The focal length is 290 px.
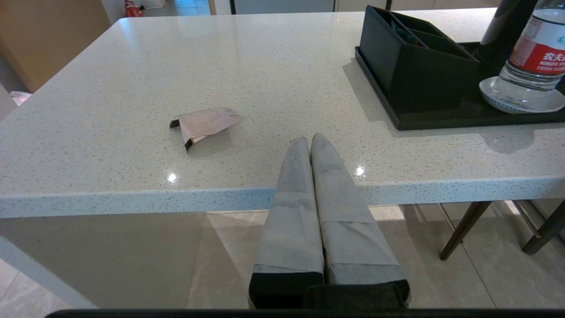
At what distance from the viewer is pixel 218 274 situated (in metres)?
1.120

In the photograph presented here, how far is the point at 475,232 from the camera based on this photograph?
1196mm

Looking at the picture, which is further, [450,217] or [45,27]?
[45,27]

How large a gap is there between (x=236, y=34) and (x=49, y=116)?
39.1 cm

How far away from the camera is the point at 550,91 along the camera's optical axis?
38.2 cm

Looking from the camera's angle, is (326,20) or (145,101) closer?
(145,101)

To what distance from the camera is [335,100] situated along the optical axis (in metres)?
0.440

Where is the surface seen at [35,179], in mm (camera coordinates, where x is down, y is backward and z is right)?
(20, -325, -283)

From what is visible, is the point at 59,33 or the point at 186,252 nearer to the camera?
the point at 186,252

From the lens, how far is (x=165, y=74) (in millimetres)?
499

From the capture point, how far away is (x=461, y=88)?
40.7 cm

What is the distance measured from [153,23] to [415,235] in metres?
1.196

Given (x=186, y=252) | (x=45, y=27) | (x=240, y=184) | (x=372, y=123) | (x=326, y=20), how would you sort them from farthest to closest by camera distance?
(x=45, y=27)
(x=186, y=252)
(x=326, y=20)
(x=372, y=123)
(x=240, y=184)

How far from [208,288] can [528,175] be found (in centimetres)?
105.3

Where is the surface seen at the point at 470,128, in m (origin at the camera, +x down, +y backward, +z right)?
(-0.046, -0.388, 0.256)

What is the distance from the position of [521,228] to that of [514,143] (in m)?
1.143

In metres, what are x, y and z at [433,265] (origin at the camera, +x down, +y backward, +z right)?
(0.406, -1.110, 0.591)

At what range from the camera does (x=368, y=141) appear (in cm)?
36.9

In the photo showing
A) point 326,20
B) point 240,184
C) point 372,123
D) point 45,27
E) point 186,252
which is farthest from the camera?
point 45,27

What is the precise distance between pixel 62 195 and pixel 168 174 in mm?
112

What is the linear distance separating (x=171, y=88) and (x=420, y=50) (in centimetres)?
37.0

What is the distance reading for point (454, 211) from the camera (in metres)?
1.269

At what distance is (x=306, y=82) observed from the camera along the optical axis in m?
0.479
